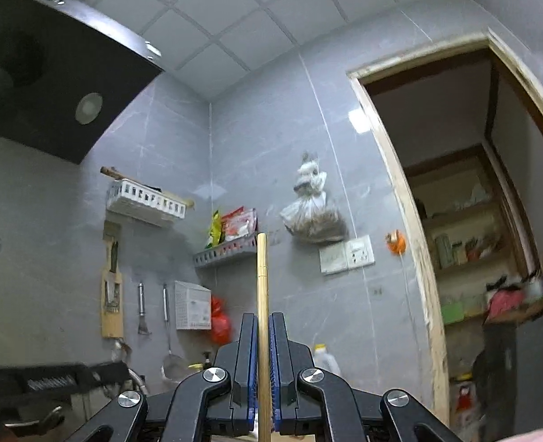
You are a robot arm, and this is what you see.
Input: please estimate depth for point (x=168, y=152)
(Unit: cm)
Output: Roughly 108.7 cm
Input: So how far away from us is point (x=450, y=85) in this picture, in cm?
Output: Roughly 131.9 cm
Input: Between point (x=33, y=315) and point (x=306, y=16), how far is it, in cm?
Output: Roughly 154.3 cm
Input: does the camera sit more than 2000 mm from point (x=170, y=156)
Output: No
